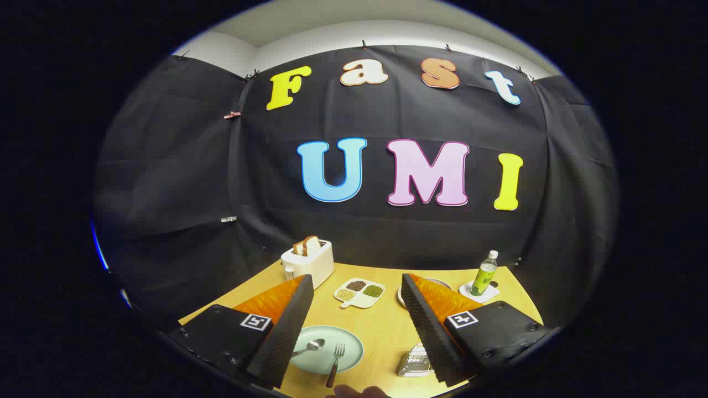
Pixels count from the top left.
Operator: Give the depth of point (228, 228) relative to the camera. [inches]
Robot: Approximately 35.0 in.
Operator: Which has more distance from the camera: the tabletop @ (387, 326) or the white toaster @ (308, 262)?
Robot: The white toaster, by depth.
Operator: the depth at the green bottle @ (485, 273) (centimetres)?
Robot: Maybe 44.2 cm.
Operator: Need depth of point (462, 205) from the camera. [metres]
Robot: Estimated at 0.719 m.
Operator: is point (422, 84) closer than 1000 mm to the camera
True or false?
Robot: true
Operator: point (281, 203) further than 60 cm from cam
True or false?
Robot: true
